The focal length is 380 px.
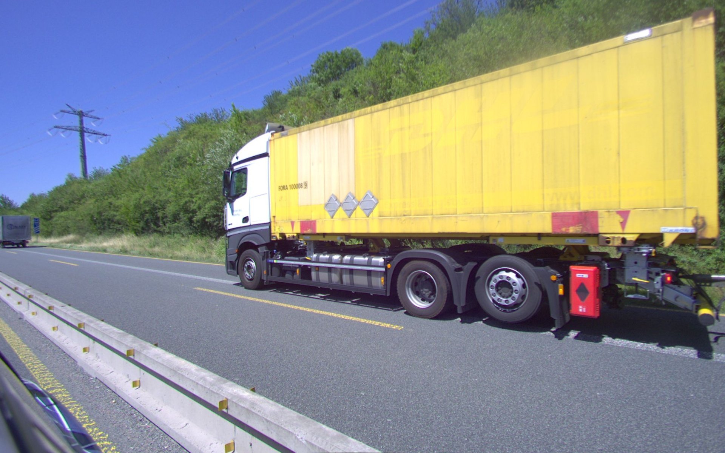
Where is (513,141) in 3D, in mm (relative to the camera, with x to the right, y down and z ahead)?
(2083, -1086, 5010)

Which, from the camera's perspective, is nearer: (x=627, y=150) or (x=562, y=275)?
(x=627, y=150)

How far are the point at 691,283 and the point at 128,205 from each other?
3719cm

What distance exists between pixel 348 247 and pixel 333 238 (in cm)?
35

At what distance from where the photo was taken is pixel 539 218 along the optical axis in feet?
15.9

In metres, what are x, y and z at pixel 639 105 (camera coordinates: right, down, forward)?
(3.13, -1.29, 4.17)

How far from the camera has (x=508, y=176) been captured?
507cm

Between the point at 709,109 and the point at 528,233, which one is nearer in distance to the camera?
the point at 709,109

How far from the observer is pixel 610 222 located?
435 centimetres

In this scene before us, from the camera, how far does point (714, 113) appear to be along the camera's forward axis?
3.74m

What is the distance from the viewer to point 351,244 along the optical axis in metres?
8.45

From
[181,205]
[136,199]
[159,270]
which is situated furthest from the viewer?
[136,199]

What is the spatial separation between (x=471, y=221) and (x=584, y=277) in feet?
5.13

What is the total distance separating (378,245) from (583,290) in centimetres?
391

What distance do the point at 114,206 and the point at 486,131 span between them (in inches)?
1541

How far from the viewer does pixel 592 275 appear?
4.57 m

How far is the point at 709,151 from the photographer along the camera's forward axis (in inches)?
149

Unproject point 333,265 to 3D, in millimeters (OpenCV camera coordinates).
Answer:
(-452, 764, 7304)

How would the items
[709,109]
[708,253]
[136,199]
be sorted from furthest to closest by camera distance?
[136,199]
[708,253]
[709,109]

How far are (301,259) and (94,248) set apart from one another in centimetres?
3190

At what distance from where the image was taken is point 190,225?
26.6 metres

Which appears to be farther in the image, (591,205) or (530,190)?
(530,190)

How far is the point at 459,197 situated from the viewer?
5527mm
